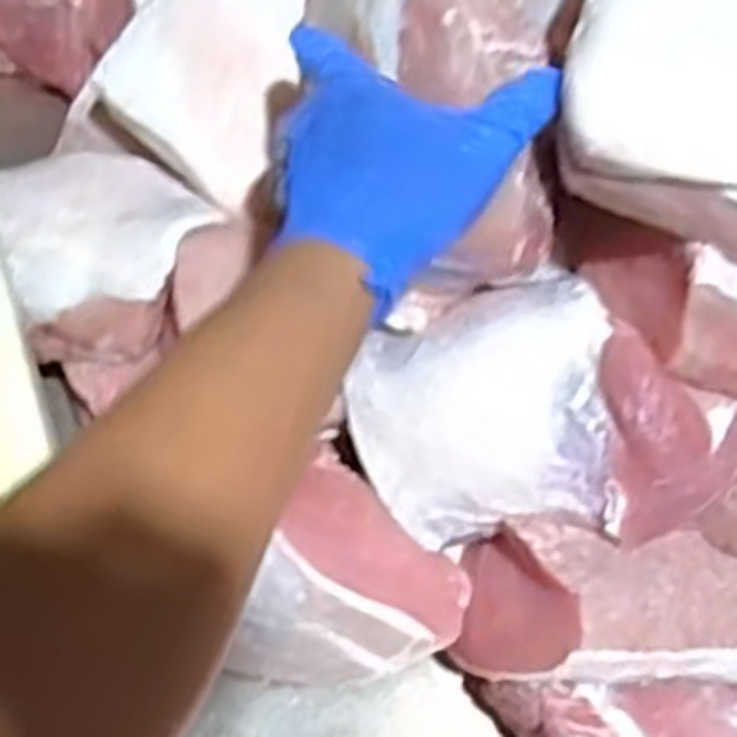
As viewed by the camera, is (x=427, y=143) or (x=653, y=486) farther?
(x=653, y=486)

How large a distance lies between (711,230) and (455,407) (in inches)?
5.19

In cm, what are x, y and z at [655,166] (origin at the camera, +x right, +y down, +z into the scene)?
(10.8, -7.6, 47.6)

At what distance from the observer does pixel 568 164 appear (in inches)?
19.56

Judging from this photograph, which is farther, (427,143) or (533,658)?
(533,658)

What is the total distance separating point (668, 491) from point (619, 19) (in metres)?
0.189

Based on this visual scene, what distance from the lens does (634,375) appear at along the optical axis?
516 millimetres

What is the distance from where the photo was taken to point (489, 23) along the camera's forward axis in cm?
52.9

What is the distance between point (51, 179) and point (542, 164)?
10.79 inches

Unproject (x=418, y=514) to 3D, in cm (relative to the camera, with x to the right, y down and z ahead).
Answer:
(2.2, 6.5, 56.3)

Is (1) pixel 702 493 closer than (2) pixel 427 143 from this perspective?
No

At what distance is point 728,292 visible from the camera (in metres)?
0.505

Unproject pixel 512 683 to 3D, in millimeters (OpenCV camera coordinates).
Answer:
(65, 142, 570)

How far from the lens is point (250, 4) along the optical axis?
2.096ft

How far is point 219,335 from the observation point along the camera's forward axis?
1.287 ft

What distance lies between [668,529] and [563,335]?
95 mm

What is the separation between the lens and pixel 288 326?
398 millimetres

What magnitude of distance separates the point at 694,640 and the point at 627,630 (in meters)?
0.038

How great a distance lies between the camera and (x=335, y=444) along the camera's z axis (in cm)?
58.8

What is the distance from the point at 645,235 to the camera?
543 millimetres

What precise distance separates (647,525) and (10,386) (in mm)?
270
